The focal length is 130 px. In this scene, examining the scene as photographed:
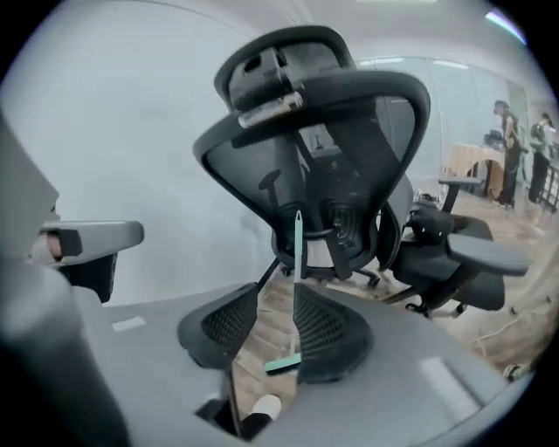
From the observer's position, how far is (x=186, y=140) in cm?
45.5

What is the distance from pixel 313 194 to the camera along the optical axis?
381 mm

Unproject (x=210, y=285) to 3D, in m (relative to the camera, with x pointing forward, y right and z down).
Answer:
(0.587, -0.349, 0.330)

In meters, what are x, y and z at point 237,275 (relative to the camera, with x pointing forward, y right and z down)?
(0.736, -0.253, 0.325)

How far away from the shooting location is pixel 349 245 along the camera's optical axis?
0.49 meters

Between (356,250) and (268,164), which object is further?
(356,250)

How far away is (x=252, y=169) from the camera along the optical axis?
32.9cm

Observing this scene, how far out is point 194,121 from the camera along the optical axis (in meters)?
0.47

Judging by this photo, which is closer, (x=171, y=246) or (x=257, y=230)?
(x=171, y=246)

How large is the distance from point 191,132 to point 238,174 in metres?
0.41

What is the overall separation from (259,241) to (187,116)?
0.83 metres

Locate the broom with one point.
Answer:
[298,263]

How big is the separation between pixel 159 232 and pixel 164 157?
0.967 feet

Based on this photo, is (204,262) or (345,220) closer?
(345,220)

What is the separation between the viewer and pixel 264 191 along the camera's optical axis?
1.310ft

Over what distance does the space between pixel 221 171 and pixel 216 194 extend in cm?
31.5

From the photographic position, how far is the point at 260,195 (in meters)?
0.42

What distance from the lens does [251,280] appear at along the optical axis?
83.1cm
